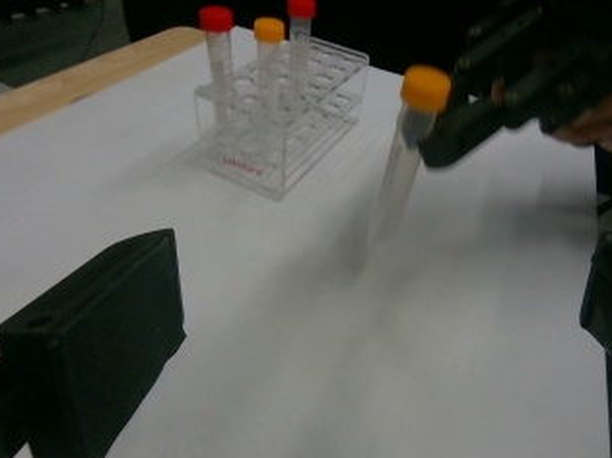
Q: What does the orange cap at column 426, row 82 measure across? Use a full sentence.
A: The real-world width of the orange cap at column 426, row 82 is close to 2.0 cm.
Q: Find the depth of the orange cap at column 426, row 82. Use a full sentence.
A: The distance from the camera to the orange cap at column 426, row 82 is 18.2 cm.
